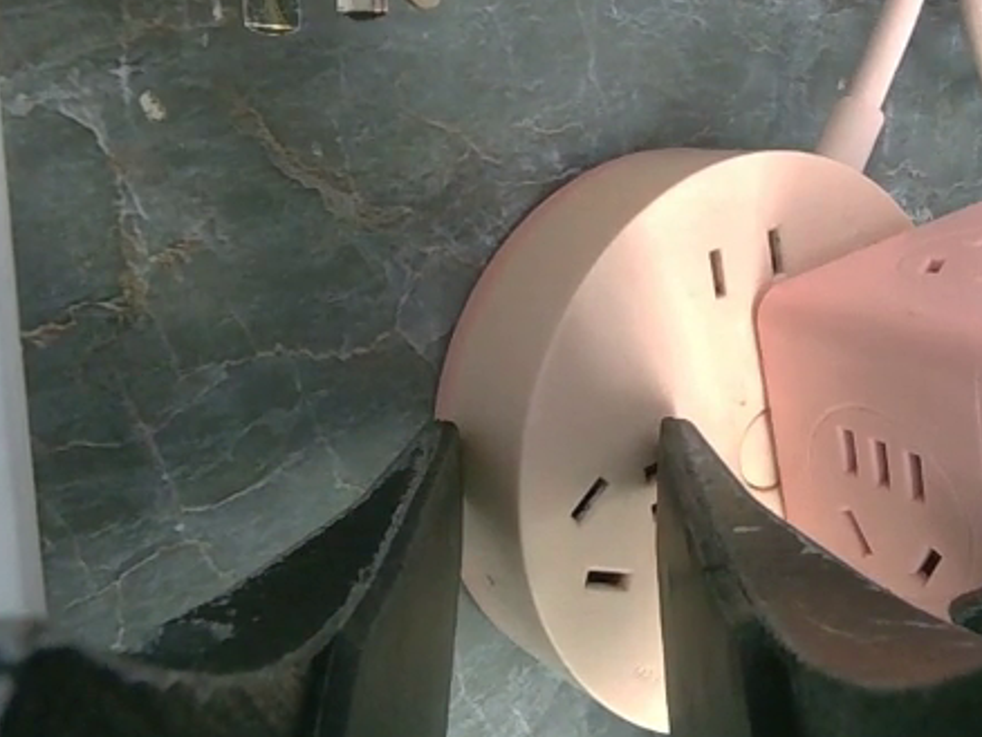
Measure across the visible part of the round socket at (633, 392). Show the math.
Actual span: about 5.7 cm
Opposite edges: (465, 311), (771, 459)
Apparent span = sqrt((771 - 465)^2 + (459 - 311)^2) = 340 px
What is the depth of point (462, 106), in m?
0.15
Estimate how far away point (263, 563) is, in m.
0.14
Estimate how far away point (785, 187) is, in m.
0.16
